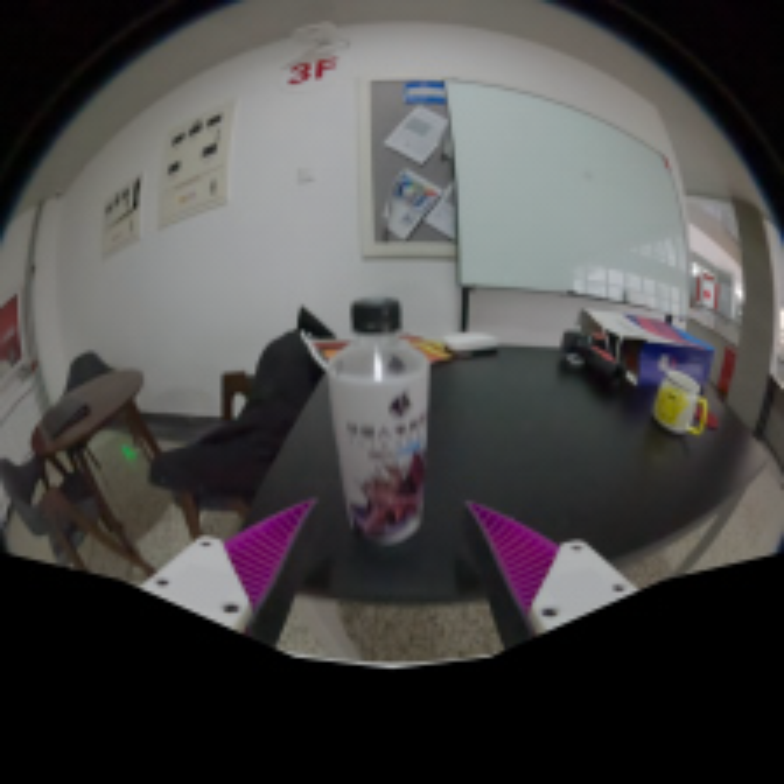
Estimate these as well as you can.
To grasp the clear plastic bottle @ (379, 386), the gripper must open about 2.3 inches.
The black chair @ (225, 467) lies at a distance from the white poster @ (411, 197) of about 50.1 inches.
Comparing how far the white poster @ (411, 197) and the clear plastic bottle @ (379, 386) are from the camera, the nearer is the clear plastic bottle.
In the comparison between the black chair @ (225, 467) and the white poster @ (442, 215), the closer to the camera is the black chair.
